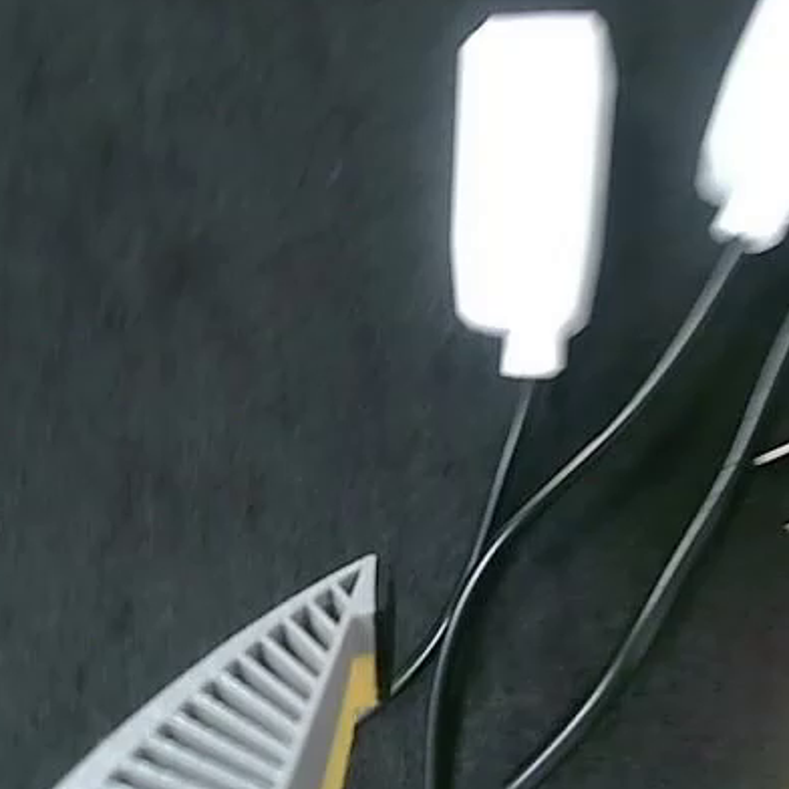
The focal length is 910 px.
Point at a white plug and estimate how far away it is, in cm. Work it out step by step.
Pixel: (538, 73)
Edge pixels: (454, 189), (605, 197)
Size in the image = sqrt((605 - 454)^2 + (197 - 189)^2) = 151 px
Actual size ≈ 2.5 cm
Depth = focal length * actual size / size in the image = 910 * 2.5 / 151 = 15.1 cm
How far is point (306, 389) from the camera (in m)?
0.185
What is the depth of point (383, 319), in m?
0.182
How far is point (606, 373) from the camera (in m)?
0.174
